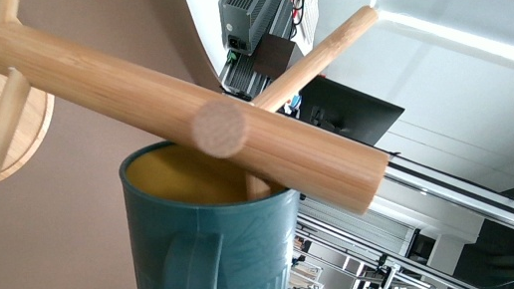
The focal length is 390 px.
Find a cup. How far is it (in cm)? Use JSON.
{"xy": [212, 250], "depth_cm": 12.9}
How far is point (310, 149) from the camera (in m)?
0.14
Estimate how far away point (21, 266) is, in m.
0.44
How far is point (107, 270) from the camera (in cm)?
65.7
